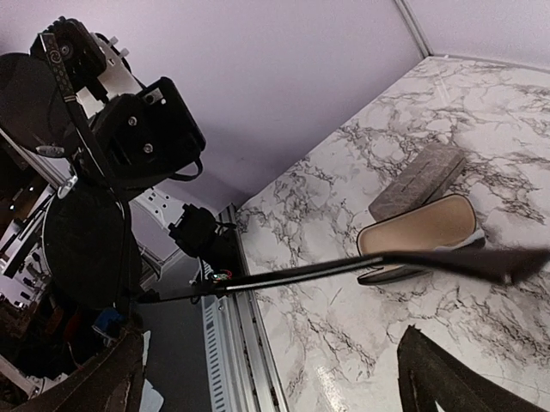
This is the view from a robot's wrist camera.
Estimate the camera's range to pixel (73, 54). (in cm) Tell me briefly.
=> Pixel (73, 54) has a depth from the camera of 15.5 cm.
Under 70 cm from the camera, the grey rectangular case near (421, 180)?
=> Yes
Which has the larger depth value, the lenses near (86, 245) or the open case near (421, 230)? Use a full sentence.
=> From the camera's viewpoint, the farther of the lenses near (86, 245) and the open case near (421, 230) is the open case.
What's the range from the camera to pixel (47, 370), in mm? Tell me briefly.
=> Along the camera's viewing axis, pixel (47, 370) is 2097 mm out.
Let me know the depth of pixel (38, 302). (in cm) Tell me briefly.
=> From the lens, pixel (38, 302) is about 263.5 cm away.
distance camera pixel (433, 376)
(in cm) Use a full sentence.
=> The estimated depth of pixel (433, 376) from the camera is 6.8 cm.
